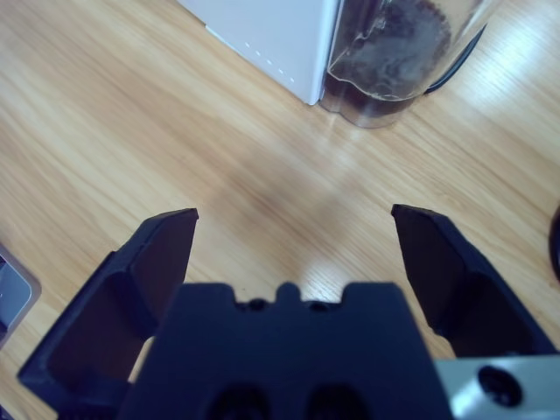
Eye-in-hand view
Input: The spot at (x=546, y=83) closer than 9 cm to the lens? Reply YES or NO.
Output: NO
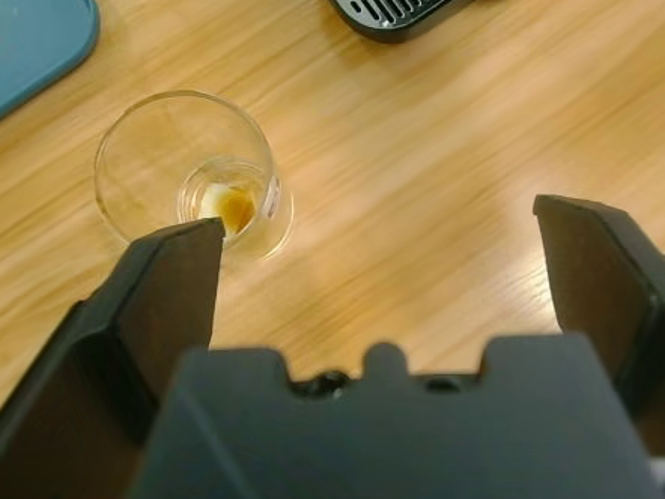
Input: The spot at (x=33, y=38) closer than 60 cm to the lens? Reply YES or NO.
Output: YES
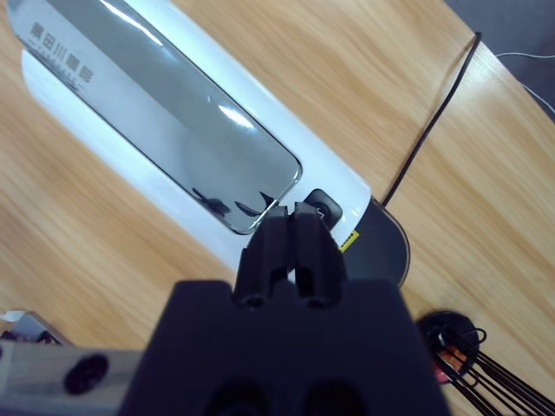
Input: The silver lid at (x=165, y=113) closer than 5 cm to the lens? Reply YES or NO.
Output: NO
